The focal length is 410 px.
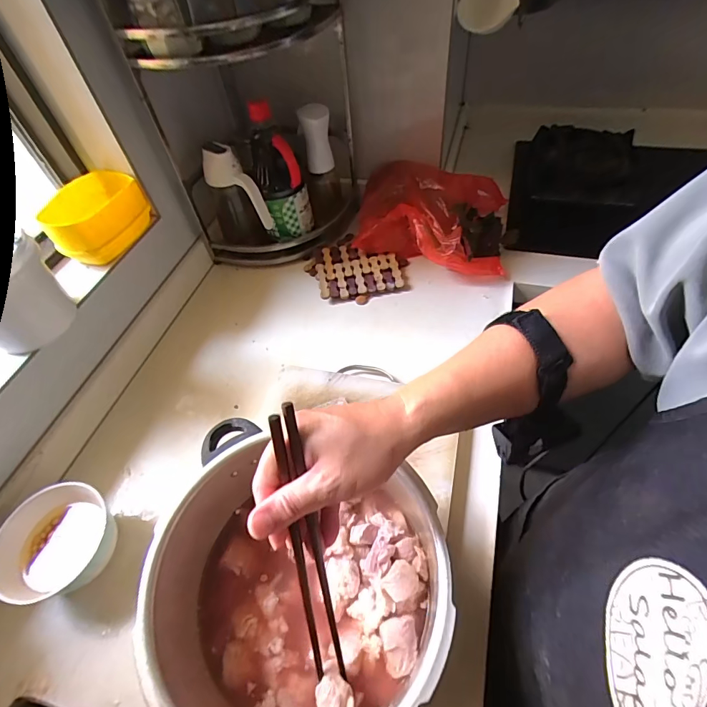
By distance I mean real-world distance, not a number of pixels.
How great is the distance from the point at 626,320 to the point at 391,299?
1.475 feet

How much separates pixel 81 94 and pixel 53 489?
1.700ft

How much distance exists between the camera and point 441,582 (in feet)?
0.987

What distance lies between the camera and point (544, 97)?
96.2cm

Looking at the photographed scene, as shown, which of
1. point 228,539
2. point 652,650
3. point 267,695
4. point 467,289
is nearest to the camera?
point 652,650

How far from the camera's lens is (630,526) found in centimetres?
23.5

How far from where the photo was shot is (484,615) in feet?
1.472

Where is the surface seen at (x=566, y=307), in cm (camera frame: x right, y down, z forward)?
(16.6, -3.6, 31.7)

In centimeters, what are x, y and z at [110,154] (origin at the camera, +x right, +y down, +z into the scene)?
(-37.0, -30.2, 61.7)

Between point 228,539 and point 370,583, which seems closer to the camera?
point 370,583

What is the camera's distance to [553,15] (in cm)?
73.3

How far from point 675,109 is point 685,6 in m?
0.188

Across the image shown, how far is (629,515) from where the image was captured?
242 millimetres

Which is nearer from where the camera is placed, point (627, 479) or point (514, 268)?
point (627, 479)

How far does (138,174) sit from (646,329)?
0.701 metres

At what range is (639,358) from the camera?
1.011 ft

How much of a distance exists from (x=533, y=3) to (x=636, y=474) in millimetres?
779

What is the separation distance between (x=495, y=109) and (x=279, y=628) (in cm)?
111.9

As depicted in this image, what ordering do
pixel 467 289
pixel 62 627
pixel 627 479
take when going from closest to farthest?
pixel 627 479 → pixel 62 627 → pixel 467 289

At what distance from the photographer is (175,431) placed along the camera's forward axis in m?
0.617

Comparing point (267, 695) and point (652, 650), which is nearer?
point (652, 650)

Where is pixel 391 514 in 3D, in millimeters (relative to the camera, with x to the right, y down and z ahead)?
(39, 166, 418)

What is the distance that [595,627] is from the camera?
0.699 feet
